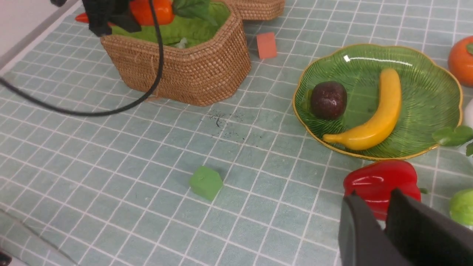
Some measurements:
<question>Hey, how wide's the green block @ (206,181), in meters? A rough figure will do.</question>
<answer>approx. 0.05 meters</answer>
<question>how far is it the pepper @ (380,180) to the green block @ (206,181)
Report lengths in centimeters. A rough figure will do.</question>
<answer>approx. 24 centimeters</answer>
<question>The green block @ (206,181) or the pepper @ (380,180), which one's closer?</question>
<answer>the pepper</answer>
